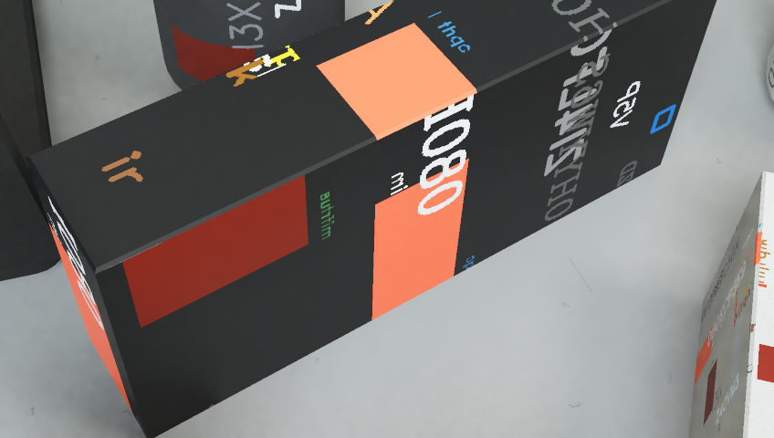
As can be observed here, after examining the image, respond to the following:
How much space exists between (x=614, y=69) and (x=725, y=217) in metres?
0.08

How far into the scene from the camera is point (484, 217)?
0.33 metres

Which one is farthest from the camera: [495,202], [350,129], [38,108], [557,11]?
[38,108]

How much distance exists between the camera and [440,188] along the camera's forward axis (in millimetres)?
301

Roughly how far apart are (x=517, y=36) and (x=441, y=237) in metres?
0.06

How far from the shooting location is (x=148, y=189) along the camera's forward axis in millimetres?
256

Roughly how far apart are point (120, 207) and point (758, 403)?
0.15 m

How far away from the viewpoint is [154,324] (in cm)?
26.9

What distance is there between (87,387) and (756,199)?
18.8cm

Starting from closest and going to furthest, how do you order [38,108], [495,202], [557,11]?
[557,11]
[495,202]
[38,108]

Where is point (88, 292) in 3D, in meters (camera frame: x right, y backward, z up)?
(-0.071, -0.271, -0.018)

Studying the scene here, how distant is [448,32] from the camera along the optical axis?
289mm

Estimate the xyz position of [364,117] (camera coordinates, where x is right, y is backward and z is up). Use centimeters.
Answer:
(-0.5, -27.1, 2.4)

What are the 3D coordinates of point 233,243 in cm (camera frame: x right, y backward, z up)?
(-3.6, -26.4, -0.6)

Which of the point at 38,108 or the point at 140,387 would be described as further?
the point at 38,108

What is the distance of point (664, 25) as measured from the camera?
307mm

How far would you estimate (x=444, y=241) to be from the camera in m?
0.32

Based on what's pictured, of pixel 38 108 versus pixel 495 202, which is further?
pixel 38 108

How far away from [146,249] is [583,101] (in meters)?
0.13

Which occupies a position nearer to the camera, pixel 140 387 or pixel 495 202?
pixel 140 387

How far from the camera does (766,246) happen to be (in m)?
0.27

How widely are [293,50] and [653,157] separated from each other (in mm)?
136

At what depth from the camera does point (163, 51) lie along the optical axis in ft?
1.24
